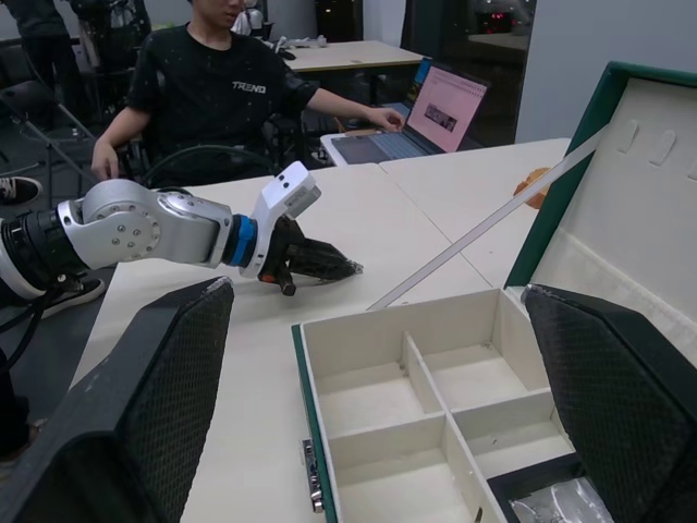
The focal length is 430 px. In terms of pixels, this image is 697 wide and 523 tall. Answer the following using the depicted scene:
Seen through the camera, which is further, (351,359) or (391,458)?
(351,359)

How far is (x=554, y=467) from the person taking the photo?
0.245 m

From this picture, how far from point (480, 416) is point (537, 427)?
0.151 feet

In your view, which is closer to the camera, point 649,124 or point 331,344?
point 649,124

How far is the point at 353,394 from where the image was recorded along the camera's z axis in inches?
12.69

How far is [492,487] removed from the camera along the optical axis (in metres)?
0.235

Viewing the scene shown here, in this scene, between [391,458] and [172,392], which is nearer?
[172,392]

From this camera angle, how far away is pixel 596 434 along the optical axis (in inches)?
2.99

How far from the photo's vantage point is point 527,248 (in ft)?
1.070

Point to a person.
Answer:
[218,87]

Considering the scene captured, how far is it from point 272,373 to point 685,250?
288mm

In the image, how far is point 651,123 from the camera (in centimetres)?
25.4

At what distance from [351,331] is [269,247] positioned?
0.404 ft

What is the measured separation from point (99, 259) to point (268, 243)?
136 mm

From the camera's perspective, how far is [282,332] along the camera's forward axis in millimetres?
385

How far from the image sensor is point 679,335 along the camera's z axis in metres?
0.227

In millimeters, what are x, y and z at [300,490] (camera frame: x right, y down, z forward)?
(-30, 144, 264)

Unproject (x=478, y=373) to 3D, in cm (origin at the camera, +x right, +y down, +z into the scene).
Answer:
(10.2, 8.9, 33.3)
